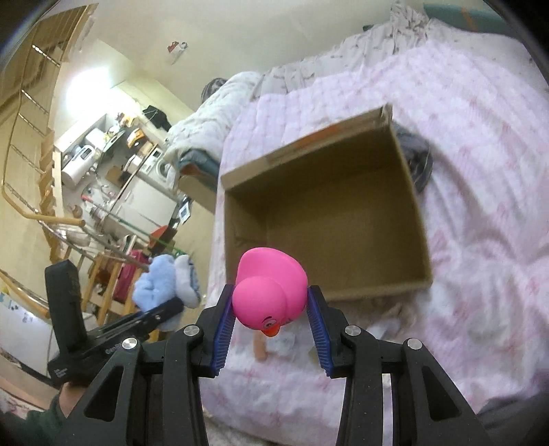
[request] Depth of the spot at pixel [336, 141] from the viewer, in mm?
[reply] 232 millimeters
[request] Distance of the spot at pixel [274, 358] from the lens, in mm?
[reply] 301 millimeters
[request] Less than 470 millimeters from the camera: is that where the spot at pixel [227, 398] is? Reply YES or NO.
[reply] YES
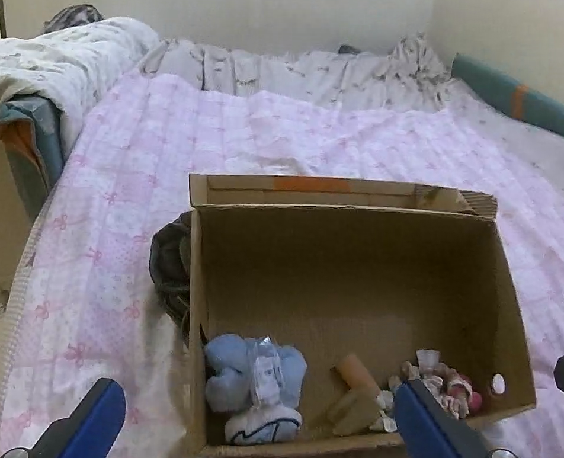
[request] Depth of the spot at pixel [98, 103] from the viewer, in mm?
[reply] 654 millimeters
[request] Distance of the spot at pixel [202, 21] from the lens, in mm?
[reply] 1488 millimeters
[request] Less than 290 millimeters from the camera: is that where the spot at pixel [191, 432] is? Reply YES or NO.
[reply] YES
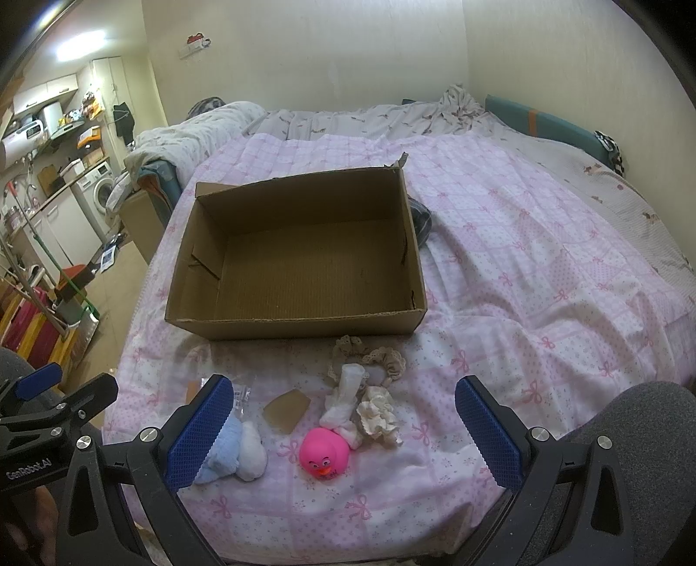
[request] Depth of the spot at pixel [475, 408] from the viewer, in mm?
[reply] 86 millimeters
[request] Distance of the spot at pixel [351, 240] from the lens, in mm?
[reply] 382 millimeters
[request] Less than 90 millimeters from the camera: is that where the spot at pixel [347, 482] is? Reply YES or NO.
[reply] NO
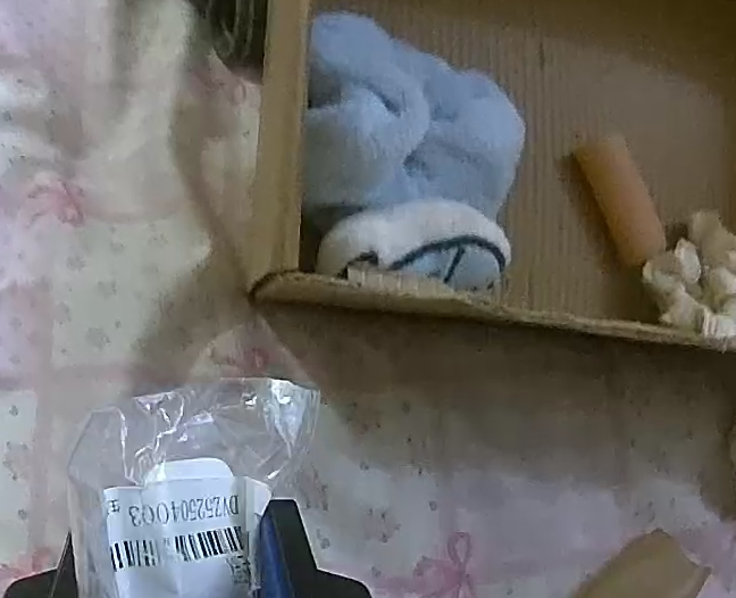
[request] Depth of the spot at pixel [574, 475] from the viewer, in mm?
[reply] 229 millimeters
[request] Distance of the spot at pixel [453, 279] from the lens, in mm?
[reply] 220 millimeters
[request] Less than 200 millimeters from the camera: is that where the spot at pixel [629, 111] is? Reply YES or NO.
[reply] NO
